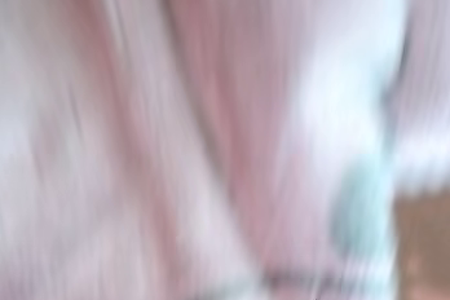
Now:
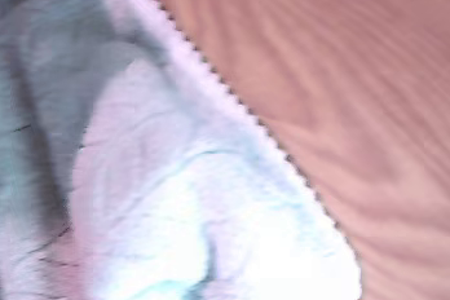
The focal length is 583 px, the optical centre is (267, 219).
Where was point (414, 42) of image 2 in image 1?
out of view
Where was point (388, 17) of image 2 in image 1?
out of view
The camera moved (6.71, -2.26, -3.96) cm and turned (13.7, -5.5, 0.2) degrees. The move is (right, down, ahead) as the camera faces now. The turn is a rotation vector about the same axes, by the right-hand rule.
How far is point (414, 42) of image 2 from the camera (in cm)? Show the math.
In image 1: out of view, so can't triangulate
Estimated depth: about 21.7 cm
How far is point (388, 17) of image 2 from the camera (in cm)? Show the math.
In image 1: out of view, so can't triangulate
Estimated depth: about 22.1 cm
